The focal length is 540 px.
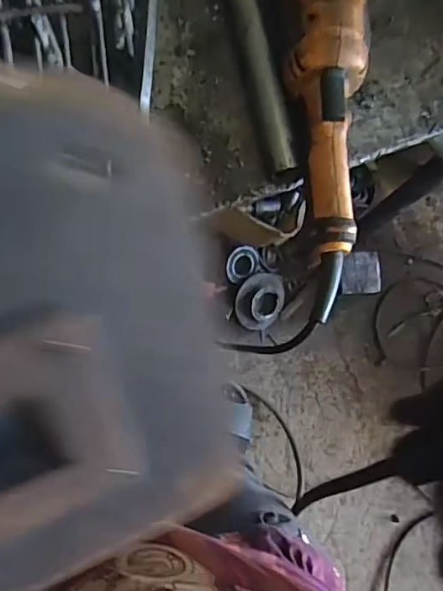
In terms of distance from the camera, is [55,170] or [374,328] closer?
[55,170]

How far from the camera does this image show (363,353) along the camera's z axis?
1357 mm

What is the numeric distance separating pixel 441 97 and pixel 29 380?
44.6 cm

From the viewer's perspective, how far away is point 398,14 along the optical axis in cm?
48.7

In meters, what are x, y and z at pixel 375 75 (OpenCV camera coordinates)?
(0.128, -0.184, 0.471)

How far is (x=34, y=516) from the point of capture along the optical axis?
0.183 meters

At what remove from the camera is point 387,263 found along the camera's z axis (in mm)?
1410

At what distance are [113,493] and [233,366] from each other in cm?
109.9

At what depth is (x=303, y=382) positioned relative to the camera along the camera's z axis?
1.310 m

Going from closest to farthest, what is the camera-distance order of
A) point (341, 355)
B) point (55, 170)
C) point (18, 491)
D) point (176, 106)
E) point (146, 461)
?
point (55, 170) < point (18, 491) < point (146, 461) < point (176, 106) < point (341, 355)

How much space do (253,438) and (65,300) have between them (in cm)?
117.5

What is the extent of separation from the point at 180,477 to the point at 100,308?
9.2cm

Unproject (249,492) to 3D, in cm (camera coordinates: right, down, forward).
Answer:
(3.2, 22.7, 60.5)

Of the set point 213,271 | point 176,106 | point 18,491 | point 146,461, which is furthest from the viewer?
point 213,271

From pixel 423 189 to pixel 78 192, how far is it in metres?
1.098

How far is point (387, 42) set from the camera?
48.5 centimetres

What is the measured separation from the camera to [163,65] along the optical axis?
1.461ft

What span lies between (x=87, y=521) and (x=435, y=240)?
136.8 cm

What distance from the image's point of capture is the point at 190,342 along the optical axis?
0.180 m

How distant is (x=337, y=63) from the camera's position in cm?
39.7

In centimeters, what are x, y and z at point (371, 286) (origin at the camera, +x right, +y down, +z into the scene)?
(34.5, -1.9, 126.7)

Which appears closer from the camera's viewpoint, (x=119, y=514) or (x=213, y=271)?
(x=119, y=514)

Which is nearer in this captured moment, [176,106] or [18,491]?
[18,491]
